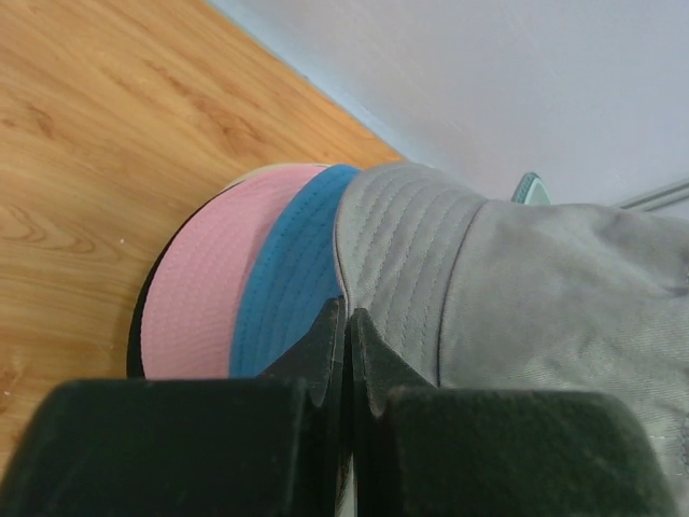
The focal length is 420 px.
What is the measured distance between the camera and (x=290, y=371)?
0.283 ft

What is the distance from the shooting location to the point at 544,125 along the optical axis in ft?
2.143

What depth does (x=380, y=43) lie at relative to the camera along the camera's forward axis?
0.534 meters

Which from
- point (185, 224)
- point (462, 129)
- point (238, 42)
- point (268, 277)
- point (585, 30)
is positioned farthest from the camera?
point (462, 129)

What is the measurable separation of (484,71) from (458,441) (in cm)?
62.7

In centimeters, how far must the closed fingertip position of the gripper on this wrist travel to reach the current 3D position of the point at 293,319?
3.2

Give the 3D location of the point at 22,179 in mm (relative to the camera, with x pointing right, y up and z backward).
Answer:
(-218, 55, -275)

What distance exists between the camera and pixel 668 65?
0.557 meters

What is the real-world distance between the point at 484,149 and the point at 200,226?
59.7cm

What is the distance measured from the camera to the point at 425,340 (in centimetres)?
14.3

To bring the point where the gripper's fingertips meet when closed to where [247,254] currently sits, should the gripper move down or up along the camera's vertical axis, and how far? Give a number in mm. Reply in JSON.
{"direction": "up", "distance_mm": 22}

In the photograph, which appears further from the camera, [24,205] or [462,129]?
[462,129]

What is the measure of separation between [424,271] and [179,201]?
10.70 inches

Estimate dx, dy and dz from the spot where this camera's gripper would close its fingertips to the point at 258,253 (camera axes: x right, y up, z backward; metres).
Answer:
(-0.042, 0.022, -0.045)

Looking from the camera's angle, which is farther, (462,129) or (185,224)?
(462,129)

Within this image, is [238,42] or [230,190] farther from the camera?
[238,42]

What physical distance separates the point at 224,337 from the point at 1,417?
0.146m

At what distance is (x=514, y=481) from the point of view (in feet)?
0.099

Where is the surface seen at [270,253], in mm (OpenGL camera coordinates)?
(-36, 4, -190)

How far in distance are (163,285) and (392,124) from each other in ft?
1.733

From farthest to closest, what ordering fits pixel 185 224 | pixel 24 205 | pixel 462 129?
1. pixel 462 129
2. pixel 24 205
3. pixel 185 224

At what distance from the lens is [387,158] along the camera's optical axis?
0.641 m

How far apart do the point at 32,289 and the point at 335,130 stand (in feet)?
1.314

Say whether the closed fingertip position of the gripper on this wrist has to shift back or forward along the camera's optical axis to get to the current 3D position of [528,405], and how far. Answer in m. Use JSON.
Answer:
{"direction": "back", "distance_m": 0.115}

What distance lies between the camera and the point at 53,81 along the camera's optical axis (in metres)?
0.311

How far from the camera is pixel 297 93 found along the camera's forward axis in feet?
1.732

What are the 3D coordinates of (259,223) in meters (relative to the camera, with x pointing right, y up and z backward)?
(-0.048, 0.020, -0.222)
